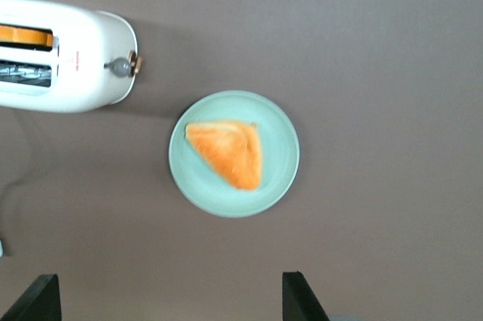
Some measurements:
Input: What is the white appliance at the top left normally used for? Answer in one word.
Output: Toasting
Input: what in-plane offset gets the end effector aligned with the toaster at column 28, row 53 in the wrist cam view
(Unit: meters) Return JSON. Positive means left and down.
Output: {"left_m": 0.192, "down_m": -0.119}
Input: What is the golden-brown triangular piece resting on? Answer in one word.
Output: Plate
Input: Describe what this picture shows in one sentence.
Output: A golden-brown triangular piece that looks like bread sits on a pale green plate on a grey-brown surface, with a white toaster at the top left and dark gripper fingers at the bottom edge.
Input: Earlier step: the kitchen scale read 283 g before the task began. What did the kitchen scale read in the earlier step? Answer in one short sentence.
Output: The kitchen scale read 283 g.
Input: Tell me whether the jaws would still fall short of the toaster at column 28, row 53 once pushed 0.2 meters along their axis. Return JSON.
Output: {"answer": true}
